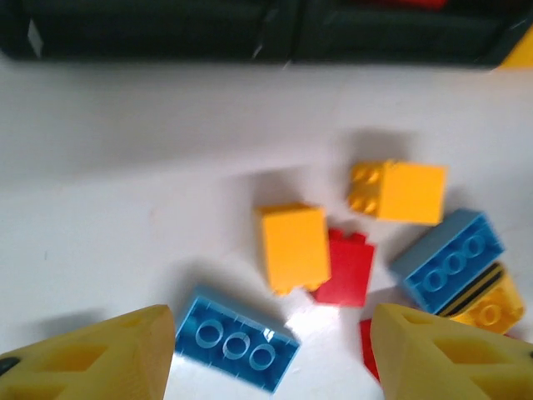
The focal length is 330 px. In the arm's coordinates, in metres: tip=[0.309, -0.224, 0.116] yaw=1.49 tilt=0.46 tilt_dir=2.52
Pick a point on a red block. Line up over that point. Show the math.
Red block: pixel (351, 253)
Where the gripper would land: (230, 251)
Offset right in the picture ~ 0.066 m
Offset up in the picture ~ -0.003 m
Picture right, in the arm's axes = (cos(yaw), sin(yaw)) = (cos(1.49), sin(1.49)) = (0.081, 0.997)
Picture up, in the arm's axes = (-sin(yaw), cos(yaw)) = (-0.997, 0.081)
Move = offset right * picture right + offset up * picture up = 0.066 * (0.081, 0.997) + (-0.003) * (-0.997, 0.081) = (0.008, 0.066) m
Goal = tip + move = (0.309, -0.224) + (0.008, 0.066) = (0.317, -0.158) m
Distance to move = sqrt(0.008**2 + 0.066**2) = 0.066 m
Already lined up (within 0.02 m)? 0.066 >= 0.02, so no
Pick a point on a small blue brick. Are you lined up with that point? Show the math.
Small blue brick: pixel (225, 335)
Where the gripper would land: (230, 251)
Offset right in the picture ~ -0.007 m
Offset up in the picture ~ -0.042 m
Picture right, in the arm's axes = (cos(yaw), sin(yaw)) = (cos(1.49), sin(1.49)) = (0.081, 0.997)
Picture up, in the arm's axes = (-sin(yaw), cos(yaw)) = (-0.997, 0.081)
Move = offset right * picture right + offset up * picture up = -0.007 * (0.081, 0.997) + (-0.042) * (-0.997, 0.081) = (0.041, -0.010) m
Goal = tip + move = (0.309, -0.224) + (0.041, -0.010) = (0.350, -0.234) m
Distance to move = sqrt(0.041**2 + (-0.010)**2) = 0.042 m
Lined up (within 0.02 m)? 0.042 >= 0.02, so no
